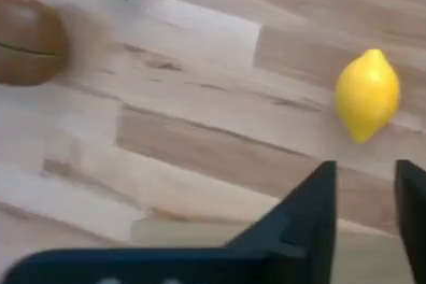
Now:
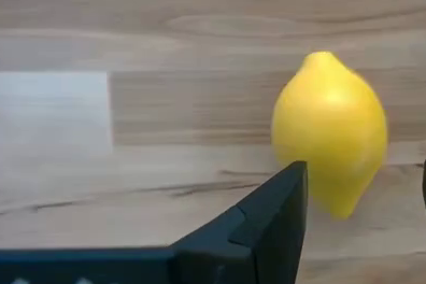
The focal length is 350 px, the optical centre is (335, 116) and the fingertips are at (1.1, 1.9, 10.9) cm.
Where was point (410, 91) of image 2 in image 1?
[425, 87]
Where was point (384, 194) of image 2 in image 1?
[386, 140]
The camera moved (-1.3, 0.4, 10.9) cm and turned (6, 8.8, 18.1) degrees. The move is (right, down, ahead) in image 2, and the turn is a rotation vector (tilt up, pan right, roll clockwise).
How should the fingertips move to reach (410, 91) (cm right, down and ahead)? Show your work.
In image 1: (425, 87)
Lens distortion: small
With the camera's turn undone = (425, 87) rotated by (-6, -8.8, -18.1) degrees = (363, 106)
Shift in x = 363 - 410 = -47 px
Pixels from centre = 363 - 335 = 28 px
Depth = (focal length · move right - pixels from centre · move ahead) / shift = (350 · (-1.3) - 28 · 10.9) / (-47) = (-455 - 305.2) / (-47) = -760.2 / (-47) = 16.2 cm
Right of the camera = (x - centre x) · depth / focal length = (410 - 335) · 16.2 / 350 = 3.5 cm
Down from the camera = (y - centre y) · depth / focal length = (91 - 116) · 16.2 / 350 = -1.2 cm
From the fingertips = (right, down, depth) - fingertips = (3.5, -1.2, 16.2) - (1.1, 1.9, 10.9) = (2.4, -3.1, 5.3) cm
Between the fingers? no
